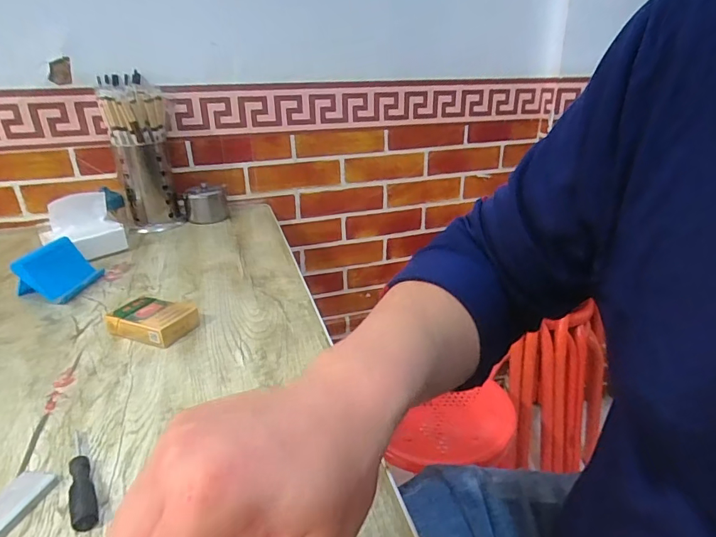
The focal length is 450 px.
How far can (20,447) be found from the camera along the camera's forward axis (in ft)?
1.201

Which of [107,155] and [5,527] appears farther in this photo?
[107,155]

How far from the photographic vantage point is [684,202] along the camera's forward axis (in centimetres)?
22.2

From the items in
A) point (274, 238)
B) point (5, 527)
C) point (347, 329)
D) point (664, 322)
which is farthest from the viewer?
point (347, 329)

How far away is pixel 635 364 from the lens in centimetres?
25.4

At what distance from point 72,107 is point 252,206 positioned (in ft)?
1.232

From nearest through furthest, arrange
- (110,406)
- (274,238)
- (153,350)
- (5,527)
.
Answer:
(5,527)
(110,406)
(153,350)
(274,238)

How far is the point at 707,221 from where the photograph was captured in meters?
0.212

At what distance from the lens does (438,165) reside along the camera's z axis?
115.8 centimetres

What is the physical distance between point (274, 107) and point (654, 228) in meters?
0.857

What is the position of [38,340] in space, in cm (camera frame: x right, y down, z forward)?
(-35.8, 8.1, 51.0)

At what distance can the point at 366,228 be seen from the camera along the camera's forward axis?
1166mm

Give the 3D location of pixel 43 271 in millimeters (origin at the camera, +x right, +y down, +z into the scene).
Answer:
(-413, 4, 597)

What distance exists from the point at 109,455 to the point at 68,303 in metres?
0.318

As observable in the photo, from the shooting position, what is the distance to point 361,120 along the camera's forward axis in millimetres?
1050

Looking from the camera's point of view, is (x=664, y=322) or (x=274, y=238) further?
(x=274, y=238)

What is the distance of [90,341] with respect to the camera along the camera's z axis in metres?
0.508

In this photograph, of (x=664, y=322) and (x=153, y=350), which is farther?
(x=153, y=350)

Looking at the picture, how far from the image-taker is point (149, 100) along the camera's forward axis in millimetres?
786

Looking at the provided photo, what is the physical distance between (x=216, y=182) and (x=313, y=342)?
0.618 meters

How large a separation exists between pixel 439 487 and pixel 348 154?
794 millimetres

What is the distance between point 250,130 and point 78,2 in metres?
0.351

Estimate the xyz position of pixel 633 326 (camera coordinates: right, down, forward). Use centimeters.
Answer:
(15.5, 3.3, 25.6)
